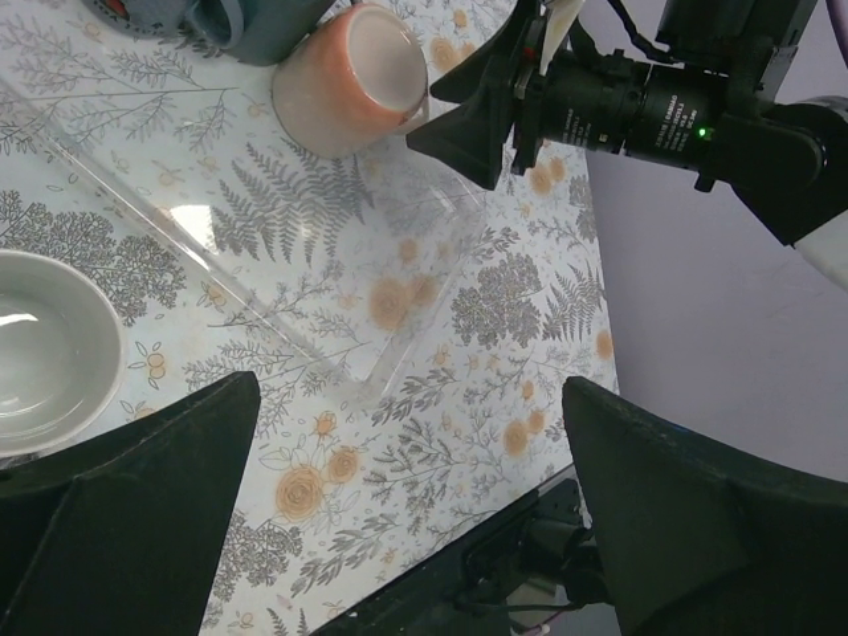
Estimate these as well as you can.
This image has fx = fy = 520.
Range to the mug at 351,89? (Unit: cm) 34.2 centimetres
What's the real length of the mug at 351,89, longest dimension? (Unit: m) 0.118 metres
